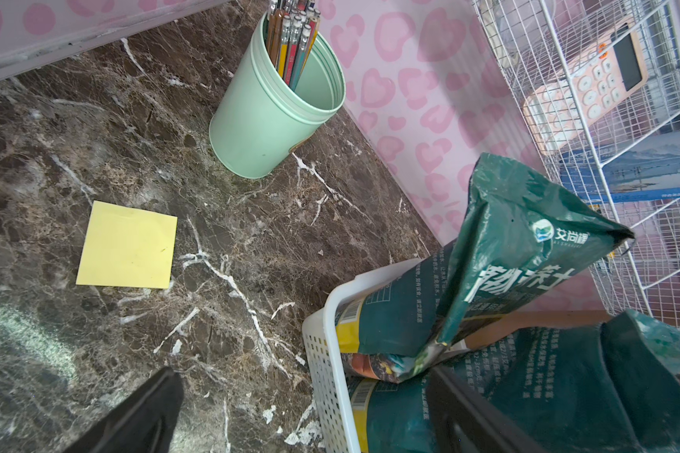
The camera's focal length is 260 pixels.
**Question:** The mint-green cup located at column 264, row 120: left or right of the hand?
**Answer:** Left

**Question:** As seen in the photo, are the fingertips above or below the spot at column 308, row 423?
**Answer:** Above

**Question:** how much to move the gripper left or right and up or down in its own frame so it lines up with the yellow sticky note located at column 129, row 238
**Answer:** Left by 18.2 cm; down by 4.0 cm

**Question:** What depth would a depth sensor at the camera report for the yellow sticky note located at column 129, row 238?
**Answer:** Around 27.3 cm

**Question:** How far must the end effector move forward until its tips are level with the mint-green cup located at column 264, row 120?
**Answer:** Around 23.5 cm

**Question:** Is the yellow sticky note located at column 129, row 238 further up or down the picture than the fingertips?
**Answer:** Up

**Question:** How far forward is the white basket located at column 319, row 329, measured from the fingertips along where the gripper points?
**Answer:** Around 15.5 cm

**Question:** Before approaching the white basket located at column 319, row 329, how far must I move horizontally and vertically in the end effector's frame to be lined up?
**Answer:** Right by 1.7 cm; down by 13.6 cm

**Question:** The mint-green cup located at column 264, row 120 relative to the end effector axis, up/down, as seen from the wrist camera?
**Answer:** Up by 6.2 cm

